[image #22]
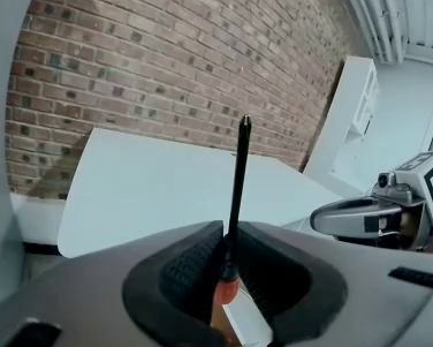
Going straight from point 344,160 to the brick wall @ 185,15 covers 87 inches.
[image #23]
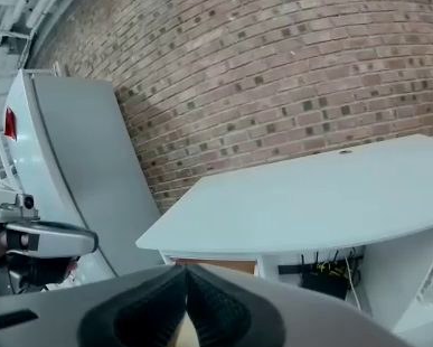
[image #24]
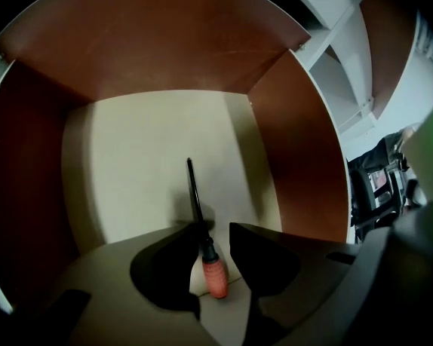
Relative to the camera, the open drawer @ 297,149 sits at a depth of 4 inches.
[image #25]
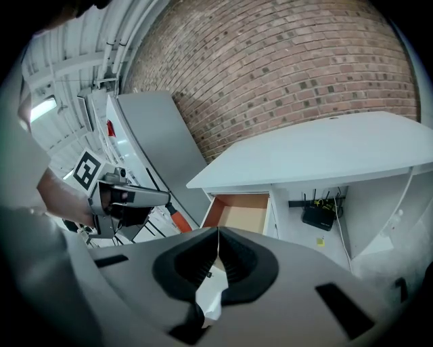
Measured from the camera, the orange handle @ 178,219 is 7 inches away.
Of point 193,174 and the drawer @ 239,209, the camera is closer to the drawer @ 239,209.
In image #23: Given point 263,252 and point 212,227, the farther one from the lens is point 212,227.
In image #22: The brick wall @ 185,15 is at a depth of 22 inches.
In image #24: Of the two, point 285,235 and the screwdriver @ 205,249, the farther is the screwdriver @ 205,249.
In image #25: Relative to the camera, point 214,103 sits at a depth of 30 inches.
